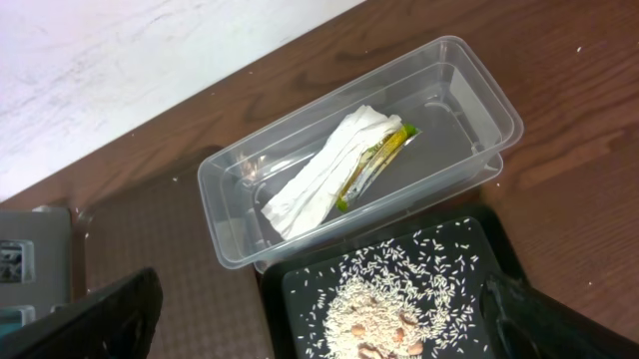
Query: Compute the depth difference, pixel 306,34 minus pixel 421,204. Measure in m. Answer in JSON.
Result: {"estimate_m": 0.127}
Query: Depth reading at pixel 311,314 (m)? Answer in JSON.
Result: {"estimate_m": 0.388}
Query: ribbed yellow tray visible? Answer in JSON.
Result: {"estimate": false}
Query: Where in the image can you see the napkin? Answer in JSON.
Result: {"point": [319, 179]}
